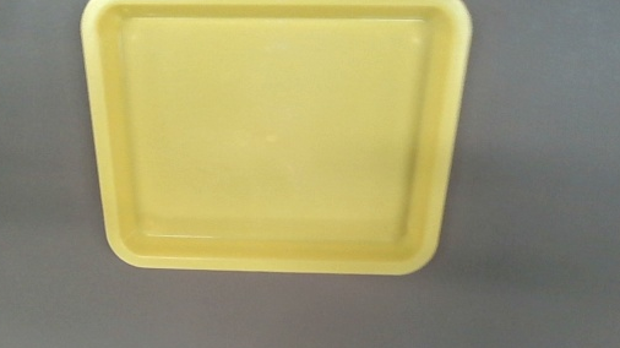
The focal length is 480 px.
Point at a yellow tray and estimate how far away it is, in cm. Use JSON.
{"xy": [276, 121], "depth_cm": 46.0}
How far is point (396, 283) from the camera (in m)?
0.517
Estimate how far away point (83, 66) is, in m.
0.451
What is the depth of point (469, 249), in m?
0.497
